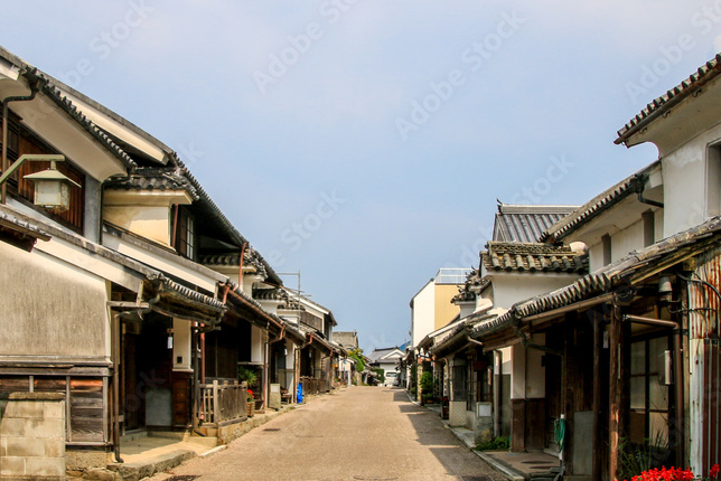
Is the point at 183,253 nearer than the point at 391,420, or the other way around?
the point at 183,253

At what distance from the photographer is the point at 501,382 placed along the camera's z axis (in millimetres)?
22715

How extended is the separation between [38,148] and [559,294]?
32.6 feet

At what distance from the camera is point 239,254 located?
29.7 metres

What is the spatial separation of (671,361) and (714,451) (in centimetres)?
125

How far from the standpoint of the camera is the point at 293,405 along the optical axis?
3981 centimetres

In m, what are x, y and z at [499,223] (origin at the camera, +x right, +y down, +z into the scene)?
(5.41, -0.67, 34.57)

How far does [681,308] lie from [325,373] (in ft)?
187

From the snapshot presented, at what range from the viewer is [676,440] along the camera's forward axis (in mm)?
9677

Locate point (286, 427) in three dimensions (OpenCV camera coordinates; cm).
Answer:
(-228, 577, 2751)

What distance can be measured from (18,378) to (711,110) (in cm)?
1178

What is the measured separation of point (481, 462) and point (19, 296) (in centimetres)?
991

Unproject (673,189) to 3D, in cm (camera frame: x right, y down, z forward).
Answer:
(472, -77, 1340)

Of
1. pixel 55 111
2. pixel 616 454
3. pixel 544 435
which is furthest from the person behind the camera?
pixel 544 435

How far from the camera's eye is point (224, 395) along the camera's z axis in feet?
74.3

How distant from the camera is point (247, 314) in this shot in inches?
1018

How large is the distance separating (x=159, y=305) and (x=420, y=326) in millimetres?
54237

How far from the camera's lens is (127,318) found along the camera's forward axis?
16069 mm

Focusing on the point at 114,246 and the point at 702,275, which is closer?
the point at 702,275

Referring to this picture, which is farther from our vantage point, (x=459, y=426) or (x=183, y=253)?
(x=459, y=426)

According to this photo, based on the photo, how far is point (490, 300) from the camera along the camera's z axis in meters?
24.4

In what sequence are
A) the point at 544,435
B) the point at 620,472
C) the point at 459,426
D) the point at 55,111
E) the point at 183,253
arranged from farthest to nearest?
the point at 459,426 → the point at 183,253 → the point at 544,435 → the point at 55,111 → the point at 620,472

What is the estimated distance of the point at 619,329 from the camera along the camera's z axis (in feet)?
30.3
